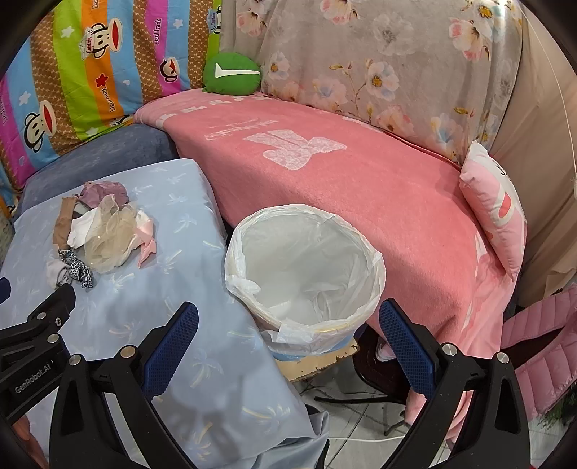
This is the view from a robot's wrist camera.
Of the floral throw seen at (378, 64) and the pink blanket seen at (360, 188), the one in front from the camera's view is the pink blanket.
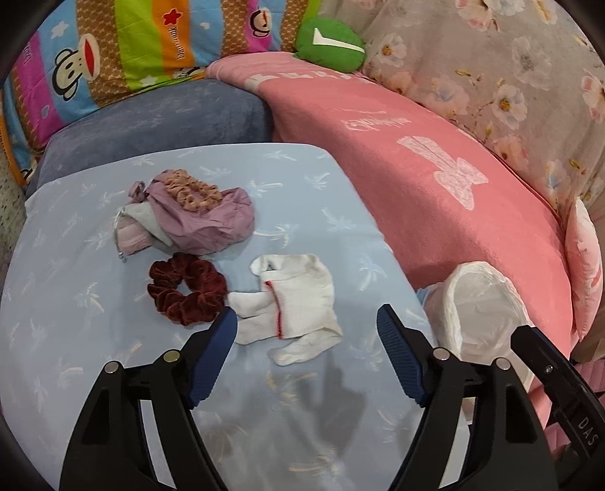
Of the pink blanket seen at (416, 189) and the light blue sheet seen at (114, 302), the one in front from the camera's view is the light blue sheet.
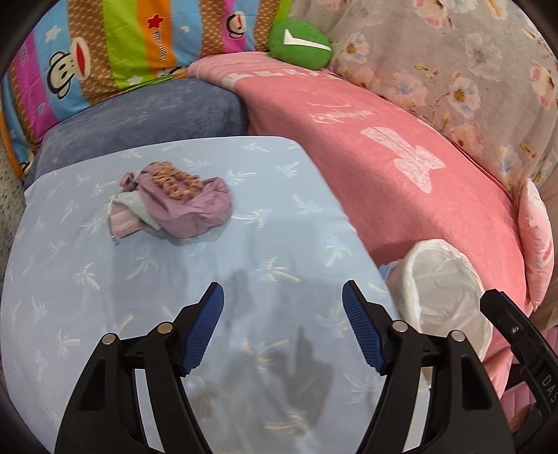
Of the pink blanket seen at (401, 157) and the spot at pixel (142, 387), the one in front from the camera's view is the spot at pixel (142, 387).
